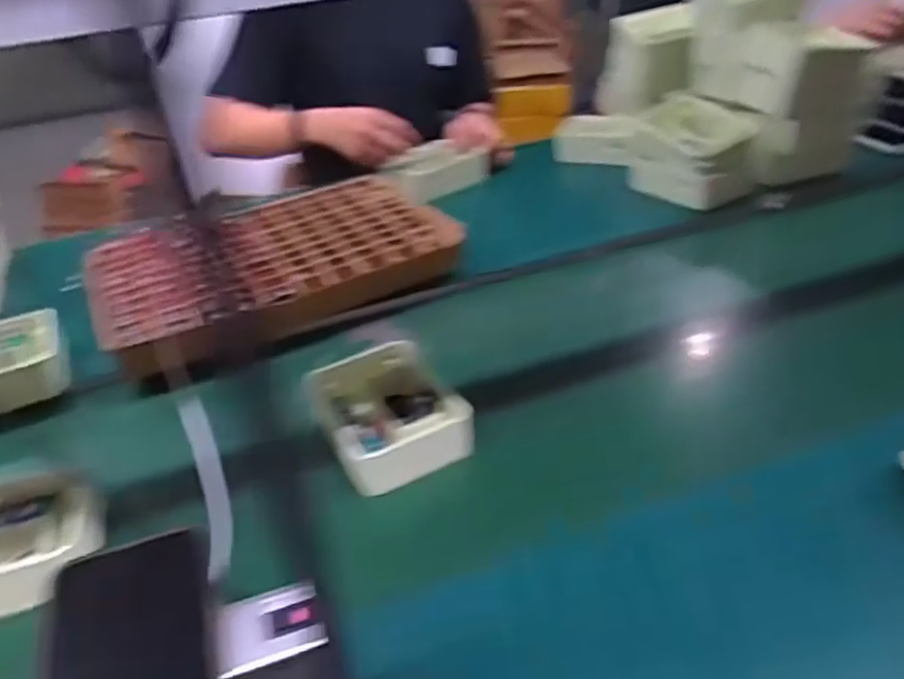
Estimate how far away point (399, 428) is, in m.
0.626
